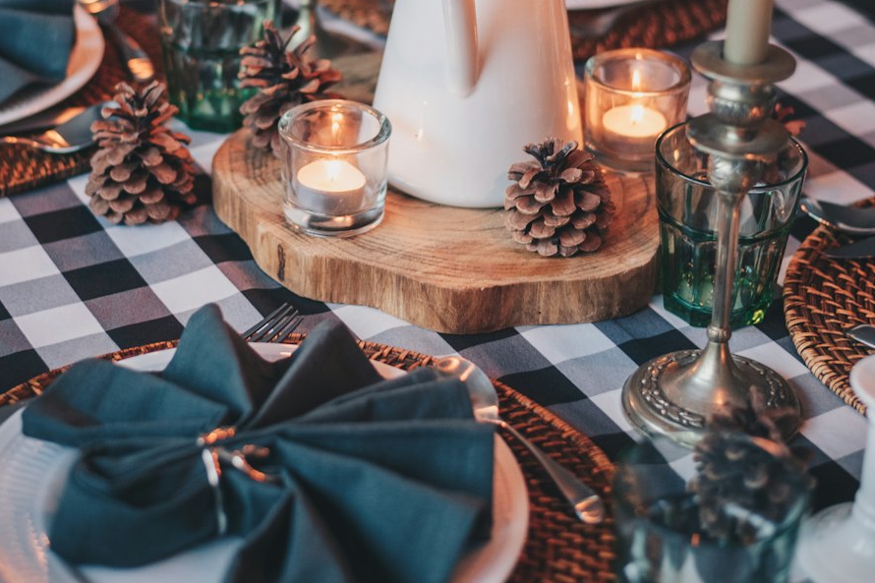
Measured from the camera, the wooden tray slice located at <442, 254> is 133 cm away.
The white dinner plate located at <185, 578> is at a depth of 107 cm.
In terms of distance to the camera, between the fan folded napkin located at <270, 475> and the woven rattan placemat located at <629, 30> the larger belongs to the woven rattan placemat.
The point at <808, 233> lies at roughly 142 cm from the camera.
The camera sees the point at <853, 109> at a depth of 159 cm.
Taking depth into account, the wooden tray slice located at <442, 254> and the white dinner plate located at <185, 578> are 31 cm apart.
